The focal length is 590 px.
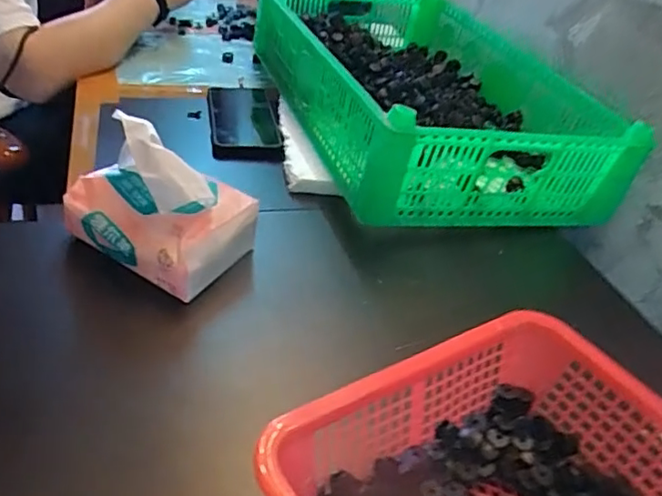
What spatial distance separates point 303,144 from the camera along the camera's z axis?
2.115 feet

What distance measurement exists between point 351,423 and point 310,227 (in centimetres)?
27.0

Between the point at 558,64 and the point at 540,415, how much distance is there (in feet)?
1.753

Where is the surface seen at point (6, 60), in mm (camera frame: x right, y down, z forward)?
(-390, -226, 660)

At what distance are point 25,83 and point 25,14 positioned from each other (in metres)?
0.108

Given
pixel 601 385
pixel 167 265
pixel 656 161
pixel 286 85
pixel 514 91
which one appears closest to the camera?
pixel 601 385

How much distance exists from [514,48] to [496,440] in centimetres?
59.2

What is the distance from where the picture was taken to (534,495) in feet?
1.197

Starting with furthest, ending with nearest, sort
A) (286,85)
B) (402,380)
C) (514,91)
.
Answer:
(514,91) > (286,85) > (402,380)

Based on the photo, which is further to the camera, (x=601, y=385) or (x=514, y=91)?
(x=514, y=91)

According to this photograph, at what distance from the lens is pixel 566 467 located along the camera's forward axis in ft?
1.217

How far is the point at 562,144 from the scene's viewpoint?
22.32 inches

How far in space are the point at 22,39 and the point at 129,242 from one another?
35.6cm

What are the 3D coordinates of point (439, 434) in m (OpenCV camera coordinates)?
(0.064, 0.113, 0.371)

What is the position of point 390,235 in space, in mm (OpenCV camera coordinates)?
(54, -13, 560)

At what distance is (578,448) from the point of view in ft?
1.256

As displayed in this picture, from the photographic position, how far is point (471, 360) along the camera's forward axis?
1.212ft

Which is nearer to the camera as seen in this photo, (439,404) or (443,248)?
(439,404)

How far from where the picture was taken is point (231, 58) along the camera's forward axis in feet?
2.821

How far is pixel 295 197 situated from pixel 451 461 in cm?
31.2

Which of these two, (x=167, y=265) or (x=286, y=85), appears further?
(x=286, y=85)

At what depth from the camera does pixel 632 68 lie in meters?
0.672

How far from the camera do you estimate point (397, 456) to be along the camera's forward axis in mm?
352
